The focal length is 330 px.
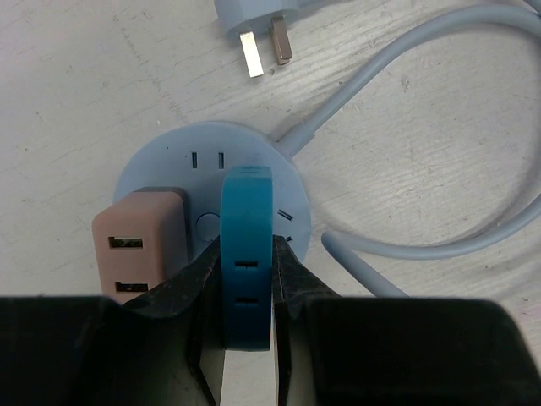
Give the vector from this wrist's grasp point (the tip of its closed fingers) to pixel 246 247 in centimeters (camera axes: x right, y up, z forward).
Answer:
(0.0, 0.4, -4.5)

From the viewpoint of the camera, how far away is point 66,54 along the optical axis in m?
0.174

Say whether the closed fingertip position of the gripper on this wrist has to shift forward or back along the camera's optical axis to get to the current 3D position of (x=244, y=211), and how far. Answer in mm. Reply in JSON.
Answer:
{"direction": "back", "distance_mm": 46}

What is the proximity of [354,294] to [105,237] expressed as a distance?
0.486ft

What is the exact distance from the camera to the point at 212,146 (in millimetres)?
153

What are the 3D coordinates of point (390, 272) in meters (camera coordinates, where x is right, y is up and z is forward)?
(0.076, -0.040, 0.200)

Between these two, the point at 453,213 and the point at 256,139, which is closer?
the point at 256,139

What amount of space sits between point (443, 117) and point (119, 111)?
0.175 m

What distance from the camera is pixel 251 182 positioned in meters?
0.108

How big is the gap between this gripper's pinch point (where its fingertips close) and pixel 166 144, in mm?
60

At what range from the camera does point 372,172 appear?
0.185 metres

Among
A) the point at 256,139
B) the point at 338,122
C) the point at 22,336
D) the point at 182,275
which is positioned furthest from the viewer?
the point at 338,122

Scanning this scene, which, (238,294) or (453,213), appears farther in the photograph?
(453,213)

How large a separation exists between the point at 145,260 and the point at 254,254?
0.148ft

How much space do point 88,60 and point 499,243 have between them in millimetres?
253

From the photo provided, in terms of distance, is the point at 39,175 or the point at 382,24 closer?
the point at 382,24

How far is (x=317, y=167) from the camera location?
18.5cm

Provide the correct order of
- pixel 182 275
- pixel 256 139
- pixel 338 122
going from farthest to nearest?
pixel 338 122
pixel 256 139
pixel 182 275

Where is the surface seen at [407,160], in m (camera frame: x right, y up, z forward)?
(0.079, 0.025, 0.182)

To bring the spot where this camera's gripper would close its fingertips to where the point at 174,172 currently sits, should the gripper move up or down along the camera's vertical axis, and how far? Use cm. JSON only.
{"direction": "up", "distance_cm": 3.3}

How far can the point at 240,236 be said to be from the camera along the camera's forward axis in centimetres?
10.4

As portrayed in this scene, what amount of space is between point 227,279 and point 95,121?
0.139 m

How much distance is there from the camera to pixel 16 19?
0.558 ft

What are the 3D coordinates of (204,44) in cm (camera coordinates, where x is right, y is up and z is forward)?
(-3.1, 8.3, 17.0)

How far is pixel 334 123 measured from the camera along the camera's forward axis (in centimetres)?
17.9

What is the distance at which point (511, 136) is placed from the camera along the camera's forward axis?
17.7 cm

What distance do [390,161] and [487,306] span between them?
15.8 cm
